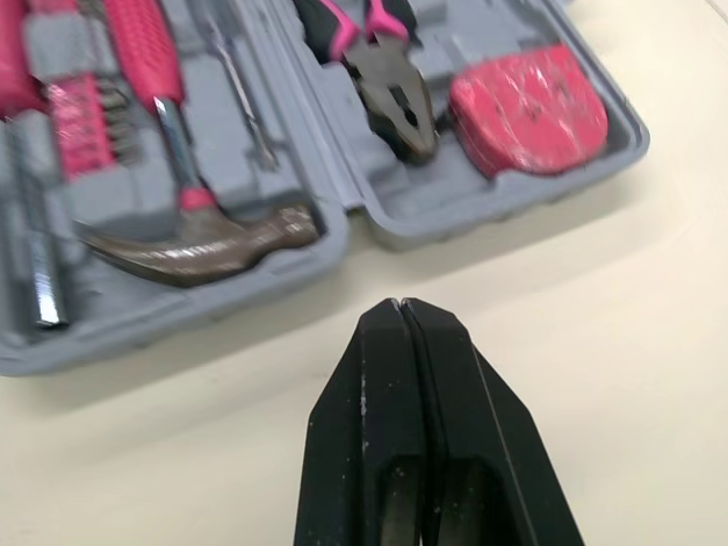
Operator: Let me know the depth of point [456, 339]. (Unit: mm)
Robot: Approx. 74 mm
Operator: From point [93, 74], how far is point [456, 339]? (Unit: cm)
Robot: Approx. 18.0 cm
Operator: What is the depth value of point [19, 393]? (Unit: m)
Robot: Approx. 0.145 m
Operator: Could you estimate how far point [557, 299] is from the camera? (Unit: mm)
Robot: Approx. 166 mm
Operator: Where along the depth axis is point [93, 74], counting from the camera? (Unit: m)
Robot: Approx. 0.176 m
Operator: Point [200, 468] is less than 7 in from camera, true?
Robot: Yes
